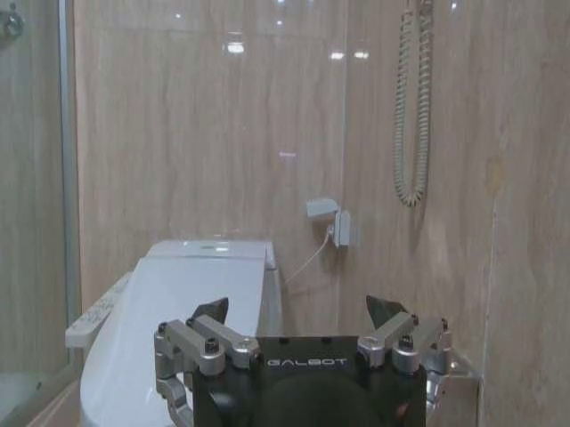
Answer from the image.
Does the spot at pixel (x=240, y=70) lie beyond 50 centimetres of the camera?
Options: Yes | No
Yes
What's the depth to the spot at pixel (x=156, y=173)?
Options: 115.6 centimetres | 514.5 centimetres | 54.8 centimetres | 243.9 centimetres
115.6 centimetres
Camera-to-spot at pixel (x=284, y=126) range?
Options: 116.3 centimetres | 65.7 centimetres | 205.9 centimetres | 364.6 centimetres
116.3 centimetres
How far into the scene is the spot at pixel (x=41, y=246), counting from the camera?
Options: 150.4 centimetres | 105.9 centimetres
105.9 centimetres
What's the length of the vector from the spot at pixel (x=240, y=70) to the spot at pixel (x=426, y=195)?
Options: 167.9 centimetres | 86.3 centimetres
86.3 centimetres
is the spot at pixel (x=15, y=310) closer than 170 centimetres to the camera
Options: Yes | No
Yes
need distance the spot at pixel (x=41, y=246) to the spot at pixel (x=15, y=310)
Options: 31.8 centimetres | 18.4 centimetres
18.4 centimetres
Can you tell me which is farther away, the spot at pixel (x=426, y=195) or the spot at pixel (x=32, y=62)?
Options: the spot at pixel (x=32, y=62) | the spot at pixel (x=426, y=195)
the spot at pixel (x=32, y=62)
